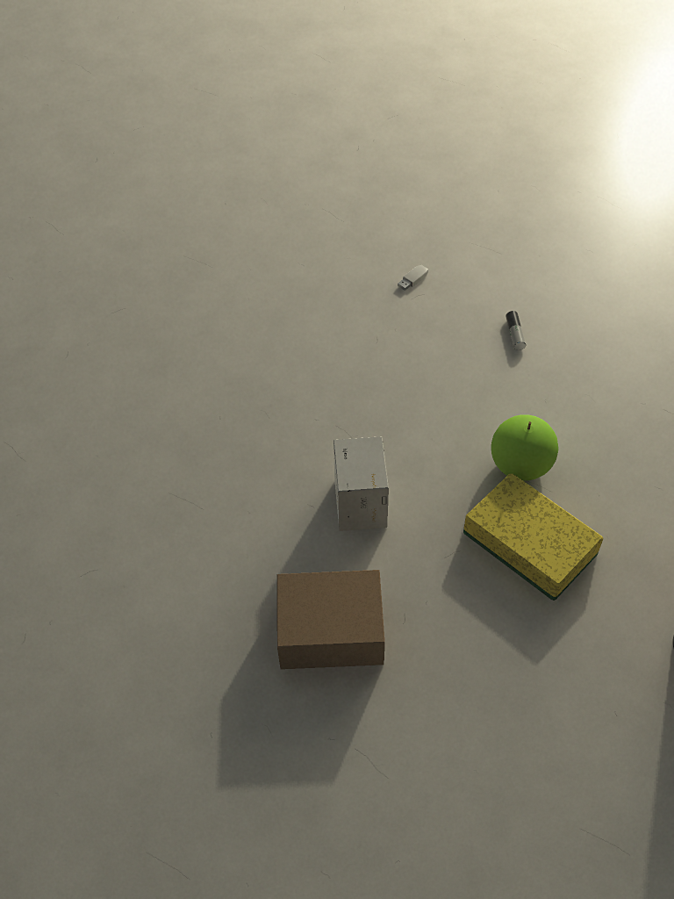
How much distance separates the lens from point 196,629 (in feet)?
3.11

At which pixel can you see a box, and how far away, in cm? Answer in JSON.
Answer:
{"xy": [330, 619], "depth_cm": 90.0}

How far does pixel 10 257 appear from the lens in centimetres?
126.2

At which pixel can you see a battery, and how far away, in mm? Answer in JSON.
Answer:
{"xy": [515, 330], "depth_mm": 1153}

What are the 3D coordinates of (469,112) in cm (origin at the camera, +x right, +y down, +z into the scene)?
(18.9, -47.8, 142.5)

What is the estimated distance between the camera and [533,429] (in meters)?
1.00

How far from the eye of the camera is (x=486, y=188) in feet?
4.35

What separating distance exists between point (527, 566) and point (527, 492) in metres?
0.08

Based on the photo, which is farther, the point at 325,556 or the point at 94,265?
the point at 94,265

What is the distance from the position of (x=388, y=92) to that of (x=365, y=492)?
0.75 meters

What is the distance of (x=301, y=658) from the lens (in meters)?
0.91

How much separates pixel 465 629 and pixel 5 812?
43.5 cm

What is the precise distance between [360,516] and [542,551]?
17.9 centimetres

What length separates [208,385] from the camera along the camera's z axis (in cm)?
112.9

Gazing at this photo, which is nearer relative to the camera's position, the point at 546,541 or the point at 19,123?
the point at 546,541

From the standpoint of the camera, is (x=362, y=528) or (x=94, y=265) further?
(x=94, y=265)

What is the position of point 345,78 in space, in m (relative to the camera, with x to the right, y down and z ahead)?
(0.012, -0.547, 1.481)

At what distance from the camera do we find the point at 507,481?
1006 mm

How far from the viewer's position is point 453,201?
1.31m
